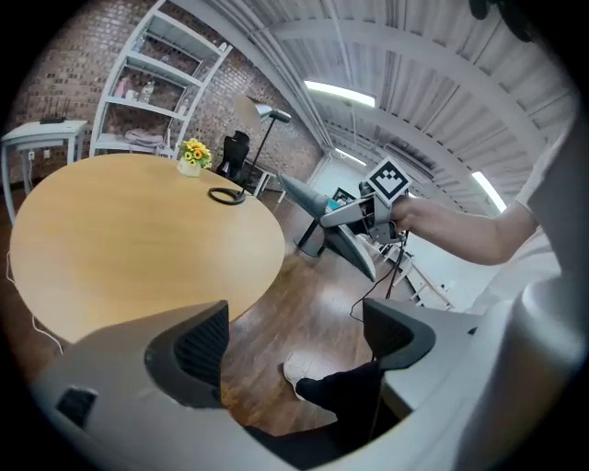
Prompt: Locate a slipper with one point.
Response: [346, 240]

